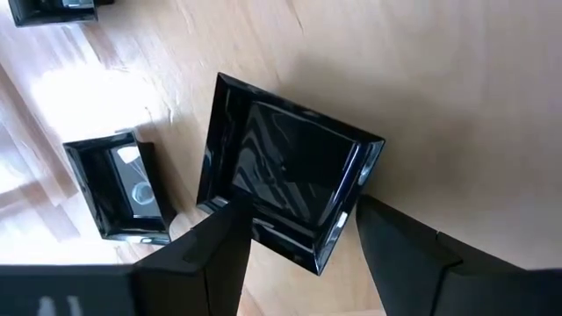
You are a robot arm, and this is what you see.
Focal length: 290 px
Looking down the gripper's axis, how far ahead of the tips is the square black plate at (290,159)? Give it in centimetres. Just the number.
1
